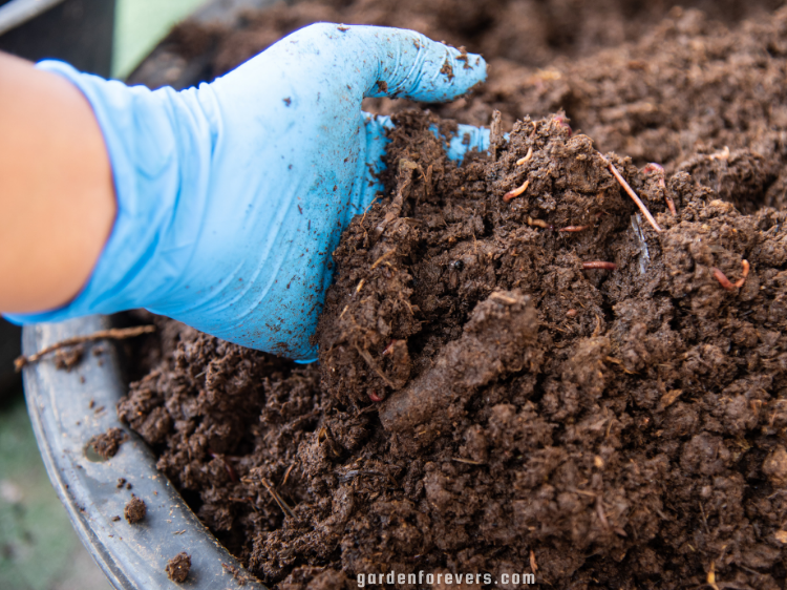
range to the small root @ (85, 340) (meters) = 0.26
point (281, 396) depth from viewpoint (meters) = 0.23
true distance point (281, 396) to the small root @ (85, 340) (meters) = 0.09
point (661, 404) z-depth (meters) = 0.20
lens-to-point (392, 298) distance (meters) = 0.21
